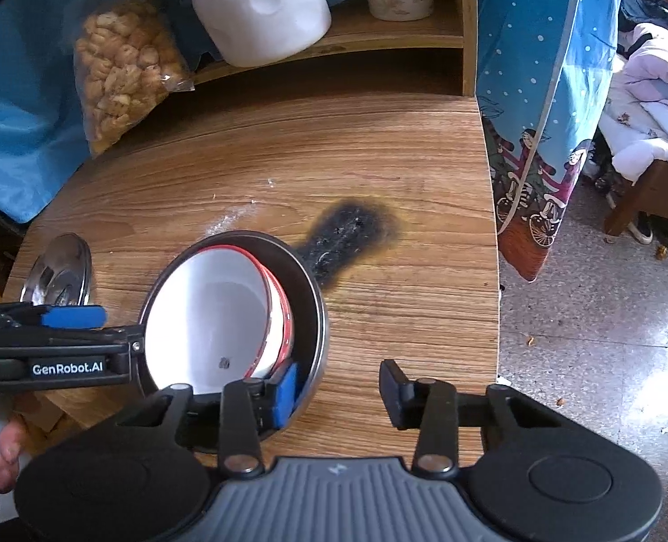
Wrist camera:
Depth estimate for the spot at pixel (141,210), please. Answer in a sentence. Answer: The camera is 30.9 centimetres from the spot at pixel (141,210).
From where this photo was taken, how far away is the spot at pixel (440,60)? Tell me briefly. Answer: Depth: 30.2 centimetres.
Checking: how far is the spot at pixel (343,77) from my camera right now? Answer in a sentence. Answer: Its depth is about 32.3 centimetres.
